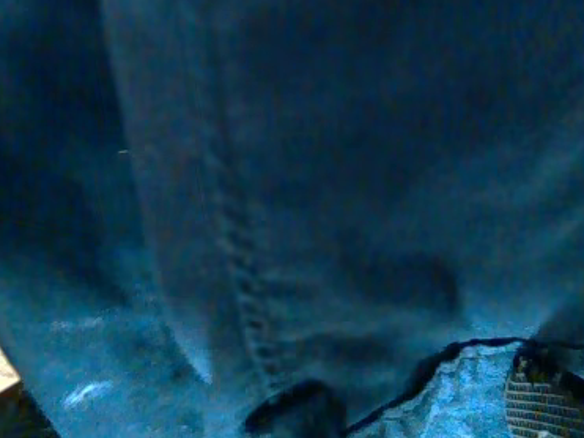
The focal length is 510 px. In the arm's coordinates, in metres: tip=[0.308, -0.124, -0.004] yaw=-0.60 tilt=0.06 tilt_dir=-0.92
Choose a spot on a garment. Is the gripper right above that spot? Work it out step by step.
Garment: pixel (290, 152)
Going straight down, the gripper lands at: (295, 377)
Error right in the image ≈ -0.001 m
Error up in the image ≈ 0.043 m
Image right, in the arm's axes = (cos(yaw), sin(yaw)) = (cos(-0.60), sin(-0.60)) = (0.825, -0.565)
Image up, in the arm's axes = (-sin(yaw), cos(yaw)) = (0.565, 0.825)
Move = error right × image right + error up × image up = -0.001 × (0.825, -0.565) + 0.043 × (0.565, 0.825) = (0.023, 0.036) m
Goal = tip + move = (0.308, -0.124) + (0.023, 0.036) = (0.331, -0.088) m
Length of the move = √(0.023² + 0.036²) = 0.043 m
Lined up (within 0.02 m)? 0.043 ≥ 0.02, so no
